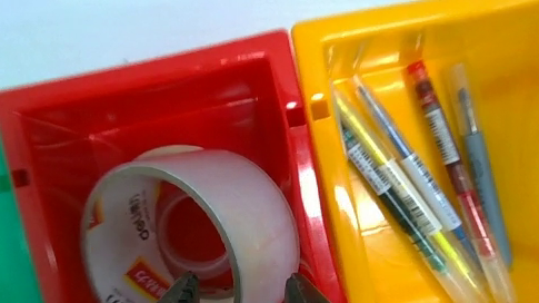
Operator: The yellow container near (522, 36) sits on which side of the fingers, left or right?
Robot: right
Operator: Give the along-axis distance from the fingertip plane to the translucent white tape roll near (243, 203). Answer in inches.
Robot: ~1.1 inches
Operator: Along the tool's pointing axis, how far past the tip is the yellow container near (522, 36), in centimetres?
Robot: ~10.0 centimetres
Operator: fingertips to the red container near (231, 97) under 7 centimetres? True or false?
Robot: false
